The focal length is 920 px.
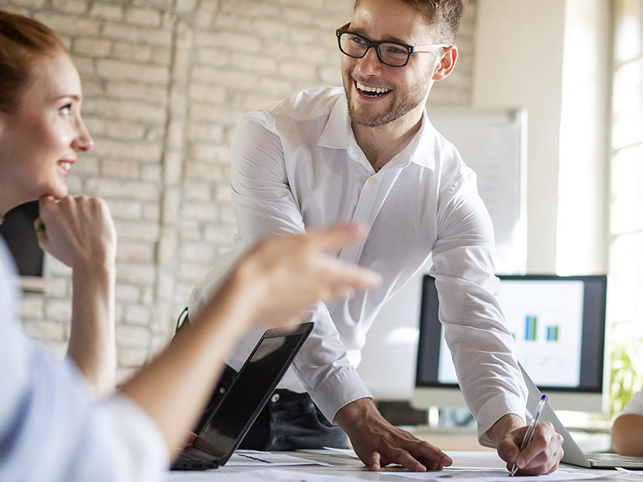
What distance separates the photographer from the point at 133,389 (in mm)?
694

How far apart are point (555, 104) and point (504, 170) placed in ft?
2.58

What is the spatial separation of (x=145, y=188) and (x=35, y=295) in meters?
0.85

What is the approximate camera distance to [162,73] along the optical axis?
543cm

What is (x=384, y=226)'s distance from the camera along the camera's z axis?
2.09 m

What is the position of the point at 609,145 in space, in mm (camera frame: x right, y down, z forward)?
(1660, -549, 5279)

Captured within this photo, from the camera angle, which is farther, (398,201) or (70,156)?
(398,201)

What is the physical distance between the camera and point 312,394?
5.59 ft

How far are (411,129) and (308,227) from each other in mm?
332

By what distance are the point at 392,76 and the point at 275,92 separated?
3657mm

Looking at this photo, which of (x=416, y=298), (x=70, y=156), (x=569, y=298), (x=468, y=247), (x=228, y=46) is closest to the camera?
(x=70, y=156)

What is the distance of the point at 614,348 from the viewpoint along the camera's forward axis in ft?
15.1

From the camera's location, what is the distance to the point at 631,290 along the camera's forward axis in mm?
5068

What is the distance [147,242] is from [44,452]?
481cm

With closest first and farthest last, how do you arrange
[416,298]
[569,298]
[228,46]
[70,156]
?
[70,156] → [569,298] → [416,298] → [228,46]

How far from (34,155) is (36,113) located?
0.07 meters

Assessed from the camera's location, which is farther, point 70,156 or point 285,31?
point 285,31

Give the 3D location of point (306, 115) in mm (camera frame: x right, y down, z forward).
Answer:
(-34, -288, 2110)

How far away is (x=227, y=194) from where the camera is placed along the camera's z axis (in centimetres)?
549

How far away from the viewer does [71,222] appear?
1530mm

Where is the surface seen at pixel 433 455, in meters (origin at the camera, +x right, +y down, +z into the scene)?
(0.18, 0.35, 1.50)

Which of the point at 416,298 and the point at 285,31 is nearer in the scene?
the point at 416,298

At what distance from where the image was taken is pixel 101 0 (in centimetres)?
536
